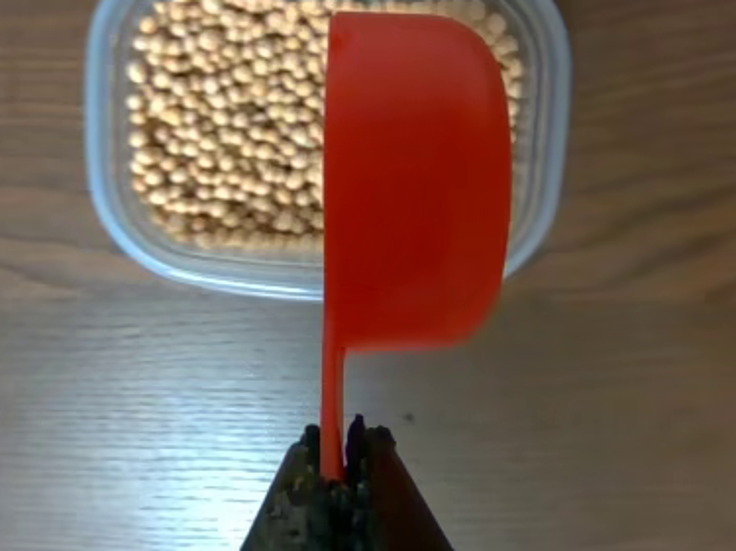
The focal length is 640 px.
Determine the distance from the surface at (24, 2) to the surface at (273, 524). 0.281 m
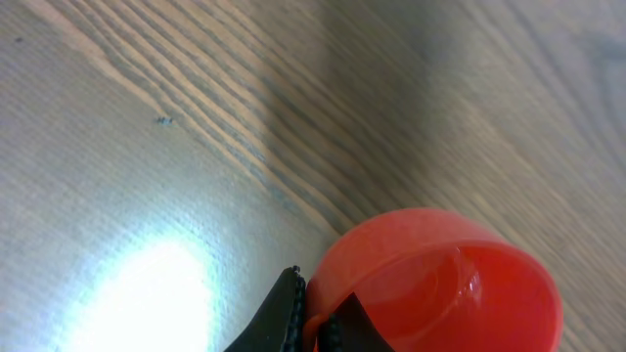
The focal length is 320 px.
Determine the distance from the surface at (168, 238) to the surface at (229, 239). 0.037 m
